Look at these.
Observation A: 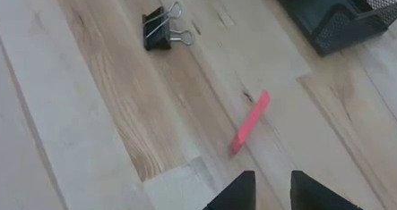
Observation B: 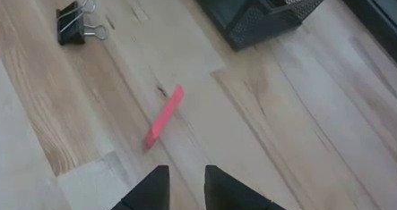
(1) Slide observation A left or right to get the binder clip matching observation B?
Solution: left
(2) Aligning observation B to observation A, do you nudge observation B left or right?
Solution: right
